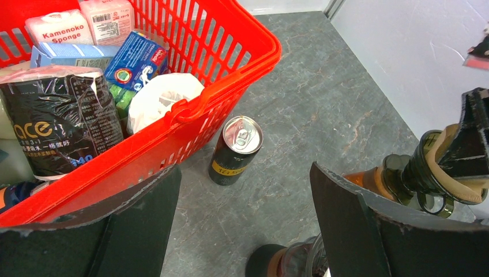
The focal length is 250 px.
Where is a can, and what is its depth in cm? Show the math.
Pixel: (240, 141)
Endpoints: (218, 140), (250, 162)
Apparent size = sqrt((250 - 218)**2 + (162 - 140)**2) = 39 px
Actual size ~ 5.2 cm
Depth = focal length * actual size / apparent size = 250 * 5.2 / 39 = 33.3 cm
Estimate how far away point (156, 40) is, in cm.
39.7
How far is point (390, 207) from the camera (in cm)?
8.3
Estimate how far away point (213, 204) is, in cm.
41.7
